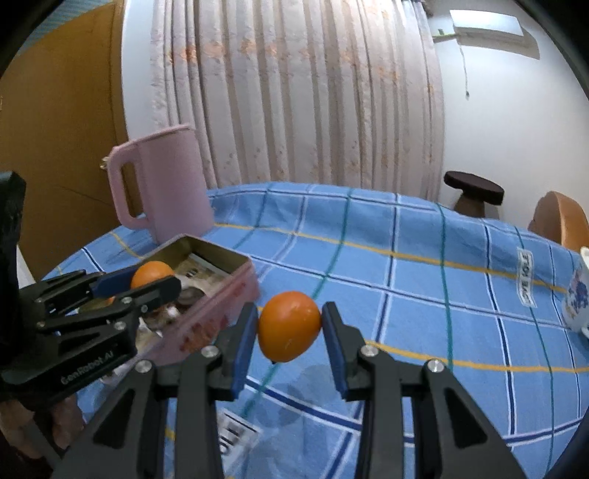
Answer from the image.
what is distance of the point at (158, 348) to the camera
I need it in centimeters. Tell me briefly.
15.1 centimetres or so.
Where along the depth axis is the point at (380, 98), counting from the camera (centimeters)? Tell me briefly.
Depth: 122.4 centimetres.
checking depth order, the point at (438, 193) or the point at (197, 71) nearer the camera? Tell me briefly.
The point at (197, 71) is closer.
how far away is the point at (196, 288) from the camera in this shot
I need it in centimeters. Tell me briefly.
The camera is 23.9 centimetres from the point at (196, 288).
